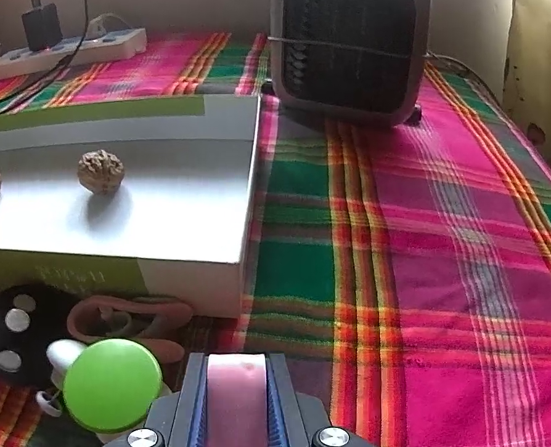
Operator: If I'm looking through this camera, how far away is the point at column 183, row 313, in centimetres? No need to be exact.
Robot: 14 centimetres.
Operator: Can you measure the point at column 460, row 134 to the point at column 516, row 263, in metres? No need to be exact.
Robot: 0.16 metres.
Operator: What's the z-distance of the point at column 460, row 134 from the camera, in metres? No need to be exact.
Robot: 0.31 metres.
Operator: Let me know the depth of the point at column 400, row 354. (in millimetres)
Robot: 148 millimetres.
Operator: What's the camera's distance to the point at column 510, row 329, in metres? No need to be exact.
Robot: 0.16 metres.
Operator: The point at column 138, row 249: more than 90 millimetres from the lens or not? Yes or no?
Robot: Yes.
